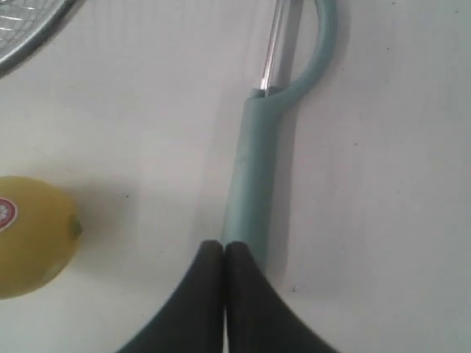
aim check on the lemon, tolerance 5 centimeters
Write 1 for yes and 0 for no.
0
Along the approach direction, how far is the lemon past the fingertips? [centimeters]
About 5.1 centimeters, forward only.
